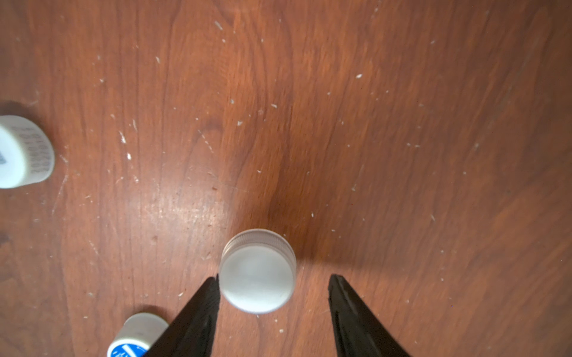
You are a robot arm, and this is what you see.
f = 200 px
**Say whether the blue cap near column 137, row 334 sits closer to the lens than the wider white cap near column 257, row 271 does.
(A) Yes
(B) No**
(B)

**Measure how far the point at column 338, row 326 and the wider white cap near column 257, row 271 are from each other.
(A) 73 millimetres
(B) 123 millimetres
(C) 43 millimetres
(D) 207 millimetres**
(C)

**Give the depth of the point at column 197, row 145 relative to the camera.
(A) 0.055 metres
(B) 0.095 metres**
(B)

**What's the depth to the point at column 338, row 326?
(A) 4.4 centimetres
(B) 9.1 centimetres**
(B)

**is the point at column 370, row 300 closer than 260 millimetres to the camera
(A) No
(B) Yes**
(B)

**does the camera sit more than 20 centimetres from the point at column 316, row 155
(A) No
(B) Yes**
(A)

